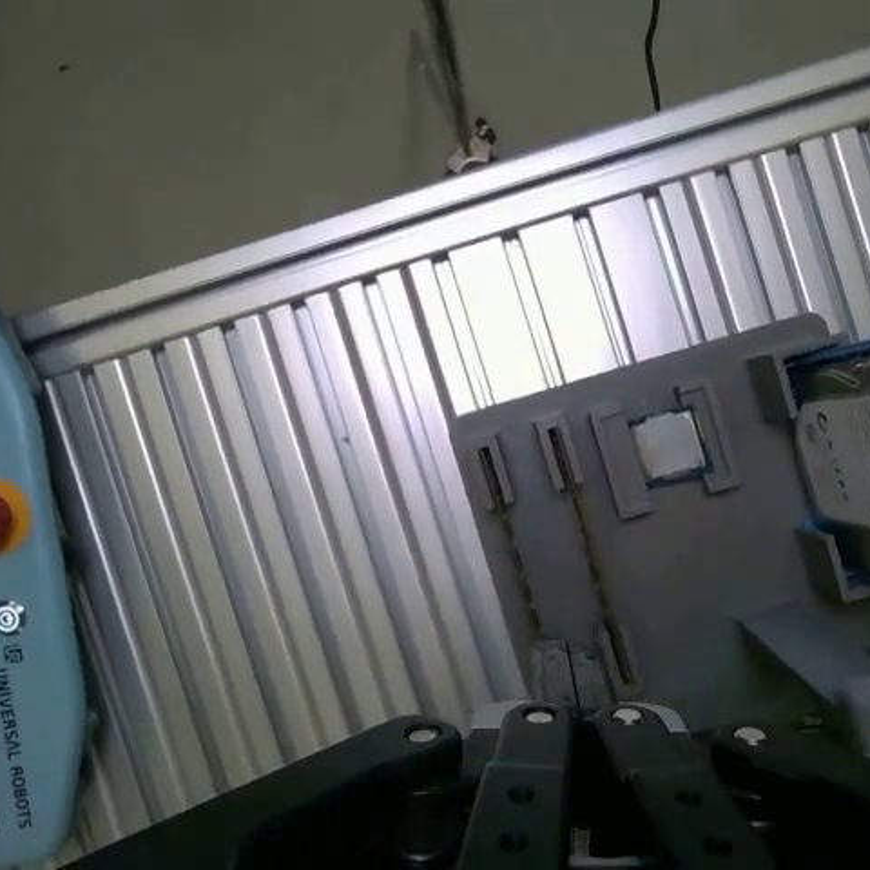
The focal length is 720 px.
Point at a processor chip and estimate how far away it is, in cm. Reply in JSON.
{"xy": [667, 446], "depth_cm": 36.8}
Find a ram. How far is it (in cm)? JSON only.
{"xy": [599, 586], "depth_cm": 37.5}
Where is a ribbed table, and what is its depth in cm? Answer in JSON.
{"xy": [299, 544], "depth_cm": 38.5}
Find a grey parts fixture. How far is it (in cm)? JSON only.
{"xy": [696, 580], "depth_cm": 37.7}
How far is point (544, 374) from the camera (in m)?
0.382
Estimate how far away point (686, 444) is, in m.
0.367
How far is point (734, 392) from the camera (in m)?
0.374
